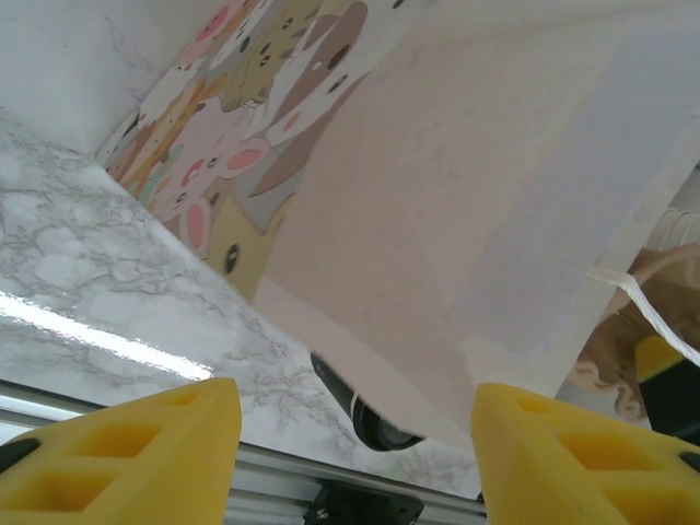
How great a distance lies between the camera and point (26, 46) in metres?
0.243

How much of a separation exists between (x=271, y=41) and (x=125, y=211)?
0.689ft

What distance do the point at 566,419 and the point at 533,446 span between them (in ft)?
0.036

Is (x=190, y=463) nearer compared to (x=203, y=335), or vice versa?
(x=190, y=463)

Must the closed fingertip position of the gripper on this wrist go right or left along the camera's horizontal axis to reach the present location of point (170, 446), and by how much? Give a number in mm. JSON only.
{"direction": "left", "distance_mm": 28}

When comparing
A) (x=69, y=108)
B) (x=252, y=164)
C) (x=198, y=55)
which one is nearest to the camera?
(x=252, y=164)

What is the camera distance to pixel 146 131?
209 mm

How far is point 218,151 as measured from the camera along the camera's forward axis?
116mm

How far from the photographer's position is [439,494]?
0.640m

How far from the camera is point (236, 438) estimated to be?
0.323ft

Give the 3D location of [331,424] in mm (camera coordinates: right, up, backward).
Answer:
(-18, -180, -469)

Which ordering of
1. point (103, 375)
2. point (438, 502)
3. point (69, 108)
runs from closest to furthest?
point (69, 108)
point (103, 375)
point (438, 502)

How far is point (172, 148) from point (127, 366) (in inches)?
9.42

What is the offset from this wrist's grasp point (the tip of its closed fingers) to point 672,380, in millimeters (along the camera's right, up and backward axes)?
(190, -40, -153)

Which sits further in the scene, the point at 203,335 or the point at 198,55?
the point at 203,335

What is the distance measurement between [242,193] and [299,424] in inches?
15.84

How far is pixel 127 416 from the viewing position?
7.1cm

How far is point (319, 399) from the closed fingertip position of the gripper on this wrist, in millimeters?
371

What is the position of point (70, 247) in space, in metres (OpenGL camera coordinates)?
(-0.187, 0.009, -0.284)

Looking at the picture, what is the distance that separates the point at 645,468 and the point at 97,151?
31.1 centimetres

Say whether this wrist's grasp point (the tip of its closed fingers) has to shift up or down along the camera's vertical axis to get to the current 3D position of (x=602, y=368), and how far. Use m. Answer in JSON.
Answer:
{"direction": "down", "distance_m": 0.039}

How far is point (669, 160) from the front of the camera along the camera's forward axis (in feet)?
0.493

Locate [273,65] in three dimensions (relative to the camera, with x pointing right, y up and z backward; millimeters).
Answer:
(-21, 56, -120)

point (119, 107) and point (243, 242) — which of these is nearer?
point (243, 242)

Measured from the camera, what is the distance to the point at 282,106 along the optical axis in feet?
0.316

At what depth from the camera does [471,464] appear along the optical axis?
66.7cm

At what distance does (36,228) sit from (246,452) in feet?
0.884
